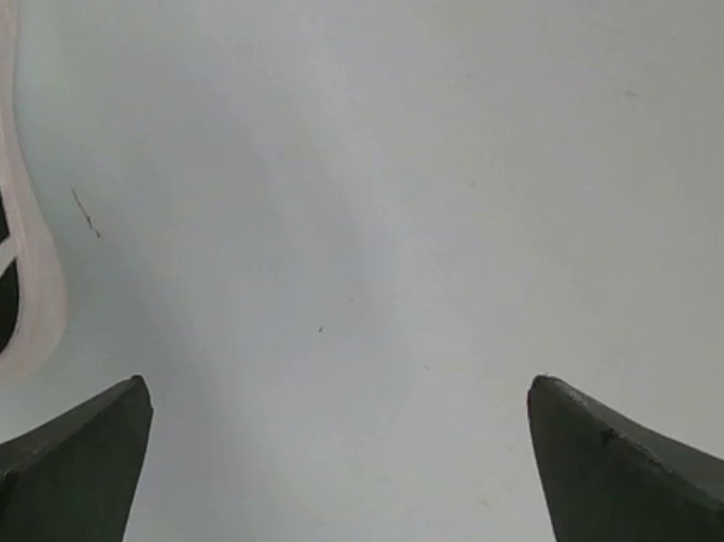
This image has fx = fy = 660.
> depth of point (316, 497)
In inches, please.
12.9 inches
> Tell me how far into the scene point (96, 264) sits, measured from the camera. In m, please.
0.311 meters
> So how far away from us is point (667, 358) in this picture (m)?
0.340 meters
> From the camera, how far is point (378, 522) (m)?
0.332 meters
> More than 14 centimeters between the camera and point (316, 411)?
Yes
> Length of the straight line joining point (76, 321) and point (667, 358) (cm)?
29.8 centimeters
